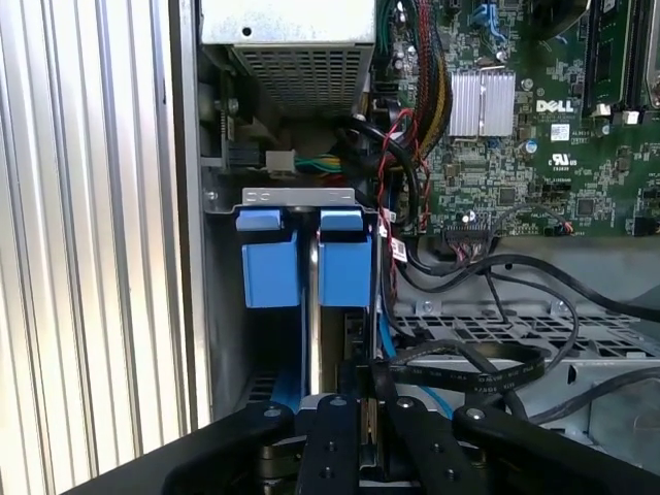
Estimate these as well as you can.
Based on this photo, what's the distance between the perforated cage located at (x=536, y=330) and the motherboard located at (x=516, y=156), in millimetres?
124

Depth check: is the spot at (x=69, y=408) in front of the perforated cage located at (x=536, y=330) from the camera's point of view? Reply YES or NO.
NO

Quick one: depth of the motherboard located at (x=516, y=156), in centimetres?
29.3

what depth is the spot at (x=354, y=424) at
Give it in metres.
0.097

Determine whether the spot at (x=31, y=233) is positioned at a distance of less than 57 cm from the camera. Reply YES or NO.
YES

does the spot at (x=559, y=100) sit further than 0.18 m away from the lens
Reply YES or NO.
YES

